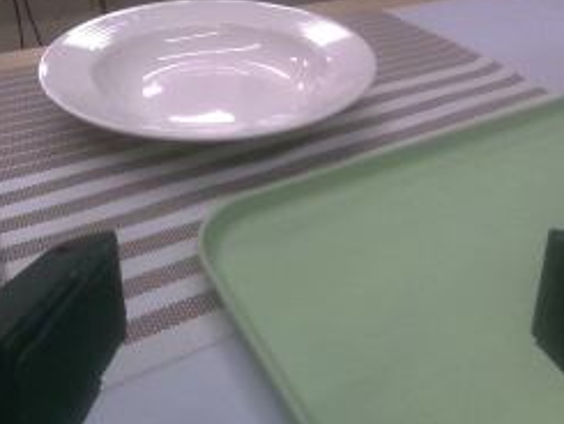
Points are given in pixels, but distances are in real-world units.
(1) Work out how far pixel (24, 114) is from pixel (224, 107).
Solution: approximately 13.1 centimeters
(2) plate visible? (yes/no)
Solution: yes
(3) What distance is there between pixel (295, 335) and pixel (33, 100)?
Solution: approximately 25.8 centimeters
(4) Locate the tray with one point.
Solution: (484, 213)
